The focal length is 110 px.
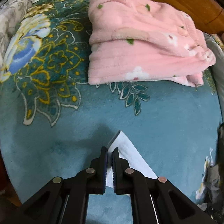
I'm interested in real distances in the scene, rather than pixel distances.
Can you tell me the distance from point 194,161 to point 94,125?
23.4 cm

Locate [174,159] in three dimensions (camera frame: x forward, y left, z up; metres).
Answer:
(0.155, -0.115, -0.083)

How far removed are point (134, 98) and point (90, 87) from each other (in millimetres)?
64

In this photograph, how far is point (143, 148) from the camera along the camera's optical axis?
14.2 cm

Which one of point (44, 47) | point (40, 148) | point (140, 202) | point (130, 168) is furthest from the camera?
point (44, 47)

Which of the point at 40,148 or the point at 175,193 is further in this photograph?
the point at 40,148

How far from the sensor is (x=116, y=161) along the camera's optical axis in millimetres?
85

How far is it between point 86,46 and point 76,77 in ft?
0.208

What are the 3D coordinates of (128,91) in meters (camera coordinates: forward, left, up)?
(0.155, -0.024, 0.030)

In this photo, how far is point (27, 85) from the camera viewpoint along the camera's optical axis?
4.66 inches

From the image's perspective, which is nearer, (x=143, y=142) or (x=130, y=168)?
(x=130, y=168)

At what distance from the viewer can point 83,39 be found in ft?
0.505

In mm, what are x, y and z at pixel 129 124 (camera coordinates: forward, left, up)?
(144, -23, -17)

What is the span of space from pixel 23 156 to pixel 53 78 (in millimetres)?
118

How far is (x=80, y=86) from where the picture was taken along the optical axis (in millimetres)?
137

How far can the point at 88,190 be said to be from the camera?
54mm

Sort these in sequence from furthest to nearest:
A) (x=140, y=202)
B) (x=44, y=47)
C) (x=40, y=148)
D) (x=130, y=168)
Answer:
(x=44, y=47), (x=40, y=148), (x=130, y=168), (x=140, y=202)

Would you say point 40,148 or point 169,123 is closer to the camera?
point 40,148

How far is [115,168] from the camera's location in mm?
77

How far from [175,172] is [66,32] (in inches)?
13.16

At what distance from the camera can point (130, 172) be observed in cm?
6.7

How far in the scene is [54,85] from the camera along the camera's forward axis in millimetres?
129

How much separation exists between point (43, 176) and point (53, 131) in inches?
2.59
